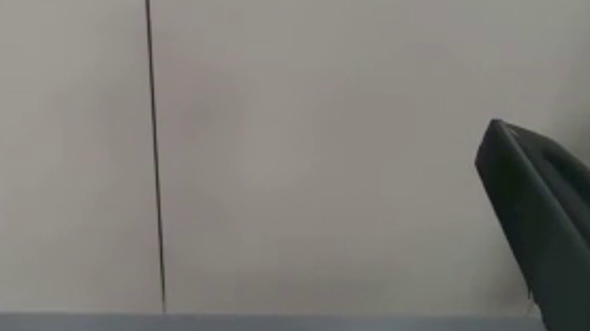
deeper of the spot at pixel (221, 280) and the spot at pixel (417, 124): the spot at pixel (221, 280)
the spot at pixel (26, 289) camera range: 738mm
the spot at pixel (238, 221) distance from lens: 708mm
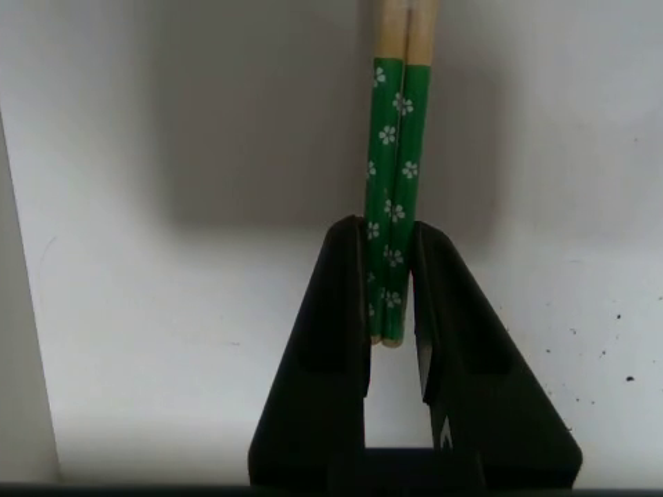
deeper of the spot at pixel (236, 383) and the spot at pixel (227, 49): the spot at pixel (236, 383)
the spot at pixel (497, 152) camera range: 128mm
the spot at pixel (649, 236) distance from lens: 137mm
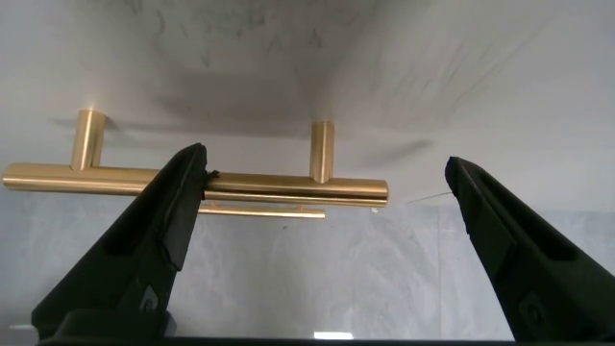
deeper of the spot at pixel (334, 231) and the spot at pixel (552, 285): the spot at pixel (334, 231)
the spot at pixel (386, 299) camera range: 539mm
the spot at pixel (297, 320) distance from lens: 533mm
